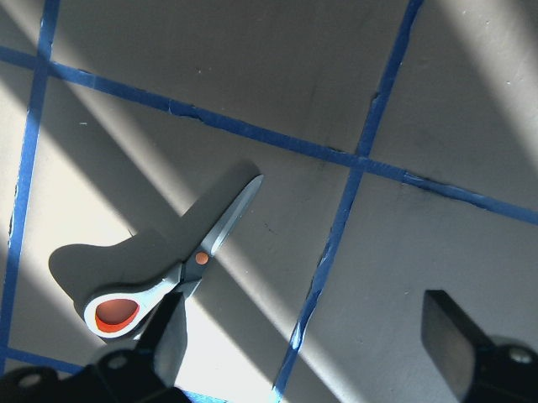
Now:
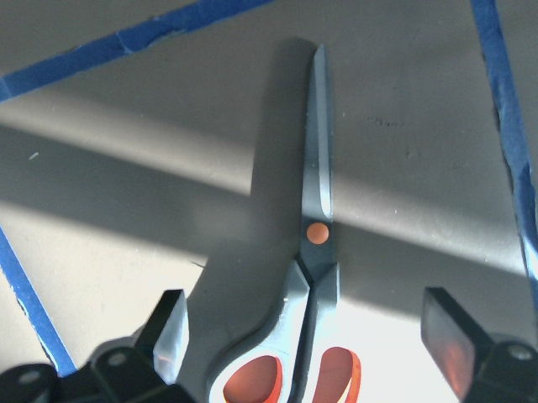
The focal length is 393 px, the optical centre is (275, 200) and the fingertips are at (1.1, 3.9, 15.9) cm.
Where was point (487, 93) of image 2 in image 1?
[322, 246]
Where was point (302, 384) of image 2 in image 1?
[142, 327]
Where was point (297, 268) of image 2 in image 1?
[180, 268]
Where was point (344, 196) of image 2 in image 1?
[227, 248]
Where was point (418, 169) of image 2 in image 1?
[270, 259]
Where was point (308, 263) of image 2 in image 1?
[187, 270]
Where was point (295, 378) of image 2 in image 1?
[141, 321]
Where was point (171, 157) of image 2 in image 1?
[154, 172]
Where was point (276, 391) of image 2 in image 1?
[126, 322]
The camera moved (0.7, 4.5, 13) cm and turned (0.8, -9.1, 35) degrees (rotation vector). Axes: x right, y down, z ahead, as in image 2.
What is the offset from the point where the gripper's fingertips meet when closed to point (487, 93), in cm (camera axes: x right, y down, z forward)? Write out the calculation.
Same point in image 1: (322, 246)
Lens distortion: small
Corrected for the turn = (322, 246) rotated by (-0.8, 9.1, -35) degrees = (404, 197)
Parallax in y = 197 - 93 = 104 px
Pixels from centre = 197 - 200 = -3 px
Depth = (focal length * move down - pixels from centre * move ahead) / parallax = (393 * 4.5 - (-3) * 13) / 104 = (1768.5 - (-39)) / 104 = 1807.5 / 104 = 17.4 cm
Right of the camera = (x - centre x) * depth / focal length = (487 - 275) * 17.4 / 393 = 9.4 cm
Down from the camera = (y - centre y) * depth / focal length = (93 - 200) * 17.4 / 393 = -4.7 cm
From the fingertips = (right, down, depth) - fingertips = (9.4, -4.7, 17.4) - (1.1, 3.9, 15.9) = (8.3, -8.6, 1.5) cm
Between the fingers? no
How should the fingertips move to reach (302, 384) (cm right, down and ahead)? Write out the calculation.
Same point in image 1: (142, 327)
Lens distortion: small, but there's too little parallax to triangulate reliably
Depth by eye ≈ 18.6 cm
Right of the camera = (x - centre x) * depth / focal length = (302 - 275) * 18.6 / 393 = 1.3 cm
Down from the camera = (y - centre y) * depth / focal length = (384 - 200) * 18.6 / 393 = 8.7 cm
From the fingertips = (right, down, depth) - fingertips = (1.3, 8.7, 18.6) - (1.1, 3.9, 15.9) = (0.2, 4.8, 2.7) cm
Between the fingers? no
